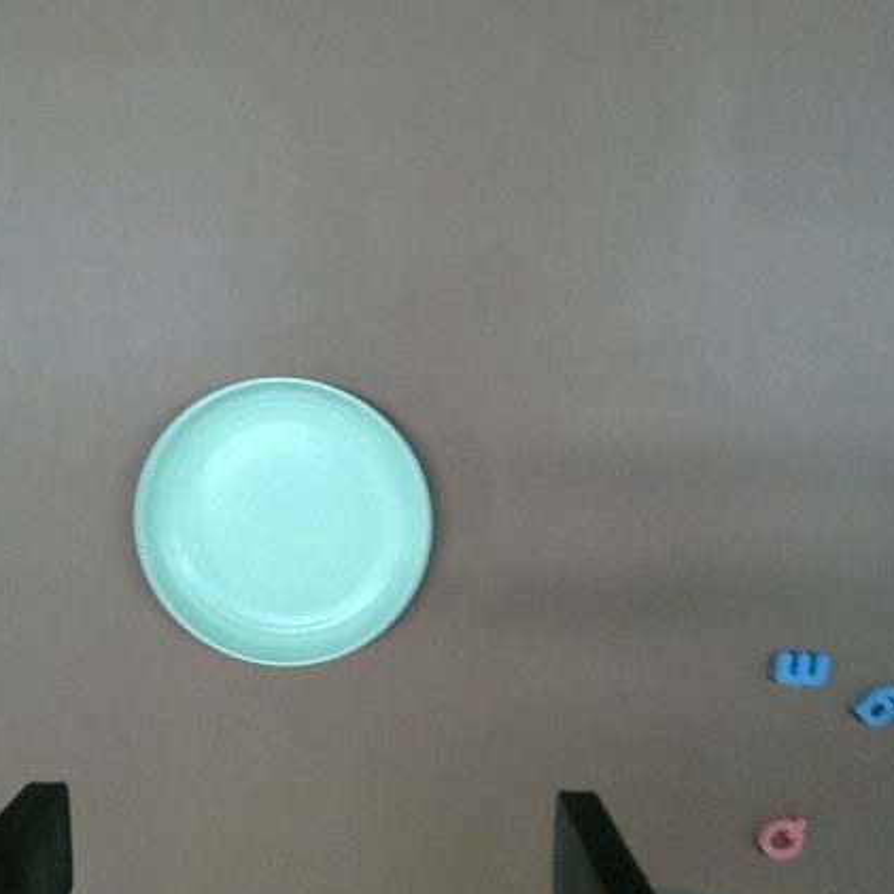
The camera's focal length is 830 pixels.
Need to align with the green plate seen at (283, 504): what's my horizontal and vertical correction?
=> left 50 millimetres, up 36 millimetres
How far ahead along the tool axis is the green plate seen at (283, 504) from the TCP?
=> 420 millimetres
